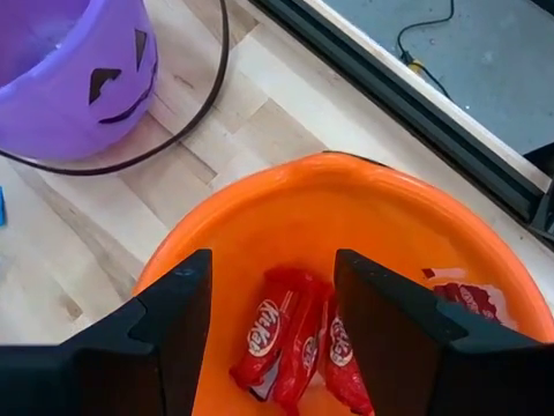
checking depth order, the point at (259, 331) or the point at (524, 56) nearer the camera? Use a full sentence.

Of the point at (259, 331) and the point at (524, 56), the lower depth value goes to the point at (259, 331).

How far into the scene is the point at (546, 130), counting from the camera (m)? Use a full sentence.

The distance between the lens and the point at (546, 130) is 1.203 m.

What's the distance to the point at (97, 396) from the camera position (m)? Use a full sentence.

Looking through the camera, the point at (97, 396) is about 0.036 m away.

How long would a straight line from the point at (42, 307) to the point at (524, 220) be (m)? Use a full sentence.

The point at (42, 307) and the point at (524, 220) sit about 0.361 m from each other.

In this picture, how far from the camera is the point at (42, 307) (m)? Use a full sentence.

The point at (42, 307) is at a depth of 0.270 m.

Where along the depth axis is the point at (524, 220), counting from the camera (m)? Use a full sentence.

The estimated depth of the point at (524, 220) from the camera is 0.281 m.

Give me the depth of the point at (169, 295). [m] Use a full sentence.

From the viewpoint of this photo, the point at (169, 295) is 0.074 m away.

